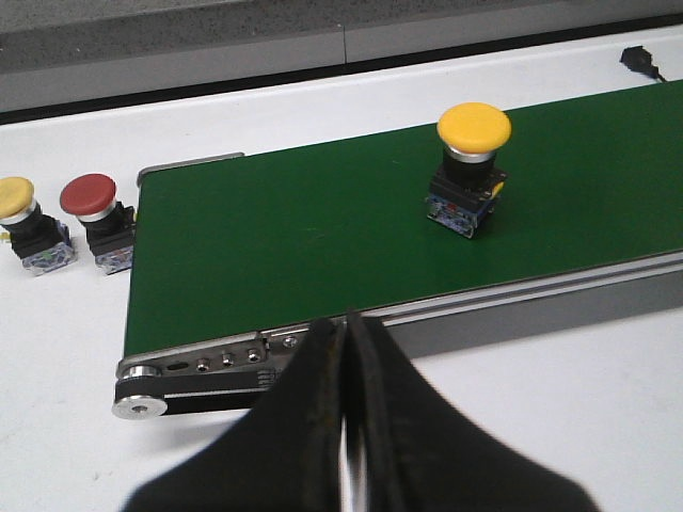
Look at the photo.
A grasp on the red button @ (89, 194) requires a jaw opening of about 3.7 centimeters.
Measured across, the yellow button @ (471, 127) comes to 3.6 centimeters.
The distance of the yellow button @ (471, 127) from the red button @ (89, 194) is about 26.3 centimeters.
